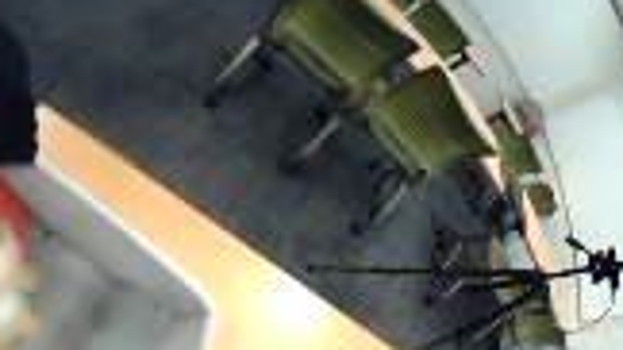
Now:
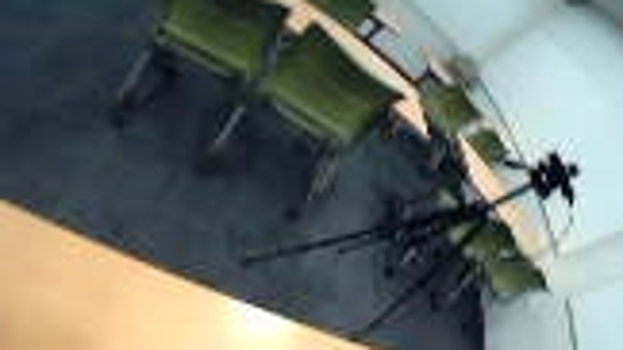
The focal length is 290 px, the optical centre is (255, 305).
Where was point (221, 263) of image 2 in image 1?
[288, 263]
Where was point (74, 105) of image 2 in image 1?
[162, 73]
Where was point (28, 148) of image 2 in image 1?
[111, 107]
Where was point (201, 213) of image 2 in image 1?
[275, 212]
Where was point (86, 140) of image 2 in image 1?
[171, 112]
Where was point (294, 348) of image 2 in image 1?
out of view
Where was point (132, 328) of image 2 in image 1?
out of view
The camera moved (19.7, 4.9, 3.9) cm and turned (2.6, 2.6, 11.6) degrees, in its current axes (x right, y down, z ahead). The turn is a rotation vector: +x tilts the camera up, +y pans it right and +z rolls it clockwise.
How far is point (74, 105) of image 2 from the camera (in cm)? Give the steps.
In image 1: (162, 73)
Lens distortion: too large to triangulate
Depth by eye ≈ 114.2 cm
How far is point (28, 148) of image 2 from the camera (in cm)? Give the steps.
In image 1: (111, 107)
Lens distortion: too large to triangulate
Depth by eye ≈ 98.7 cm
